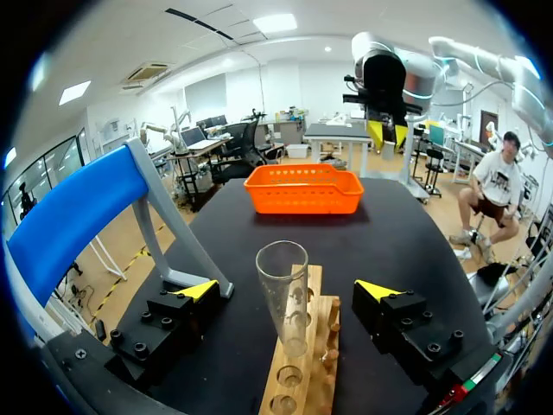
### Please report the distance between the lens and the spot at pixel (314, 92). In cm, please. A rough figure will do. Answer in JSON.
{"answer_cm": 402}

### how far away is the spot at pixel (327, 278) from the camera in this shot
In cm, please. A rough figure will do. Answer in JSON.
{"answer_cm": 30}

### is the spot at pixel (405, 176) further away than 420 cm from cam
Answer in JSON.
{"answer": false}

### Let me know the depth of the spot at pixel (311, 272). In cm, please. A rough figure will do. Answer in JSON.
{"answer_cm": 21}

